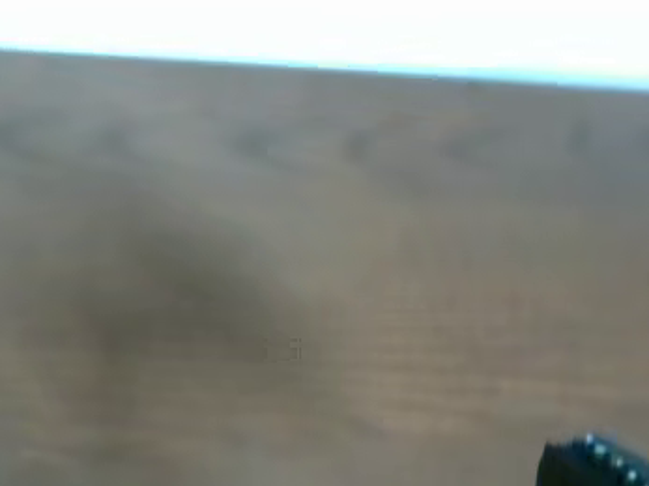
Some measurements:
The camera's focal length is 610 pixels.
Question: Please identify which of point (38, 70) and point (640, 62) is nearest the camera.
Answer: Point (38, 70)

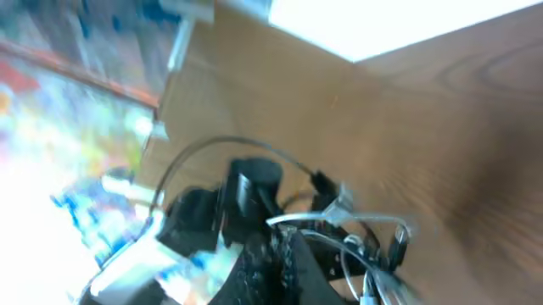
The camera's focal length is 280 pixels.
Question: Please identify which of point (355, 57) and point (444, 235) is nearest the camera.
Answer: Point (444, 235)

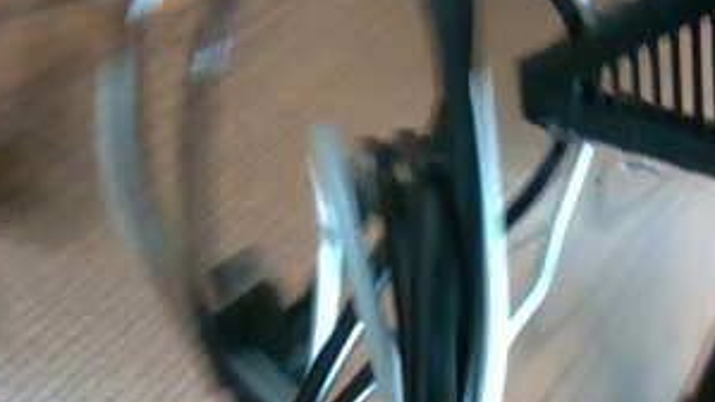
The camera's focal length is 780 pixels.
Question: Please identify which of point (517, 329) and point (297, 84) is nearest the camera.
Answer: Point (297, 84)

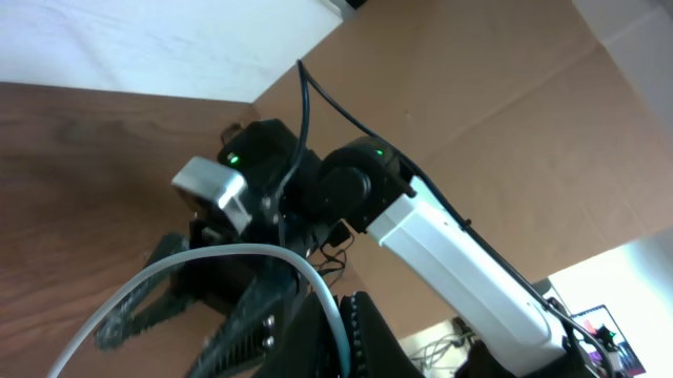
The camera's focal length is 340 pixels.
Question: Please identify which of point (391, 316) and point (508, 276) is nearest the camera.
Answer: Point (508, 276)

